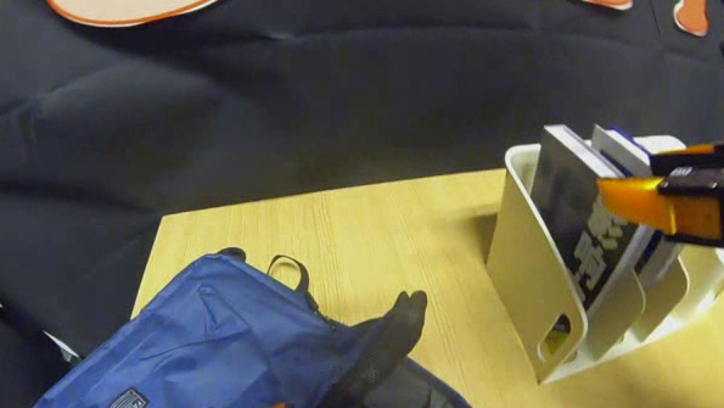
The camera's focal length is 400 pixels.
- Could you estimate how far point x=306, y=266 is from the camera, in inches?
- 22.5 inches
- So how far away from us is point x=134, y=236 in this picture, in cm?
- 62.8 centimeters
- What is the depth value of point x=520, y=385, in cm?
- 39.9 centimeters
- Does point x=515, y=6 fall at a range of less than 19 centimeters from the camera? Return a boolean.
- false
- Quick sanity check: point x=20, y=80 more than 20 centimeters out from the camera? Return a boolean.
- true
